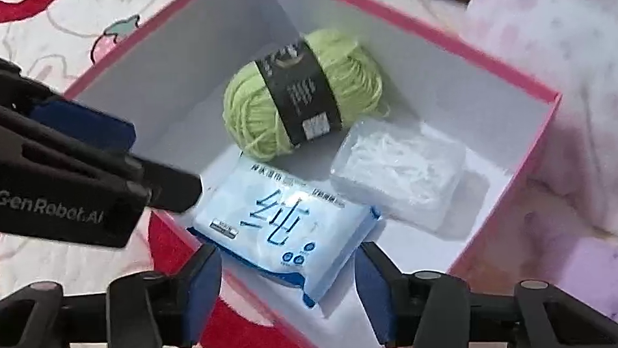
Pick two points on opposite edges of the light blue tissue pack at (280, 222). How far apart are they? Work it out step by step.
Real span ≈ 7.3 cm
Edges: (252, 267), (306, 182)
Span in the image = √((306 - 252)² + (267 - 182)²) = 101 px
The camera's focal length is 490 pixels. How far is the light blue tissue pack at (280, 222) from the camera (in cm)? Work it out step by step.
Depth = focal length × real span / span in the image = 490 × 7.3 / 101 = 35.4 cm
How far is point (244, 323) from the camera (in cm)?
32.5
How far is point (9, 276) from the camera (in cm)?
36.5
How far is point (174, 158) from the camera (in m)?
0.418
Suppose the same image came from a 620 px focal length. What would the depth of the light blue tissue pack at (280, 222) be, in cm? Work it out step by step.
Depth = focal length × real span / span in the image = 620 × 7.3 / 101 = 44.8 cm
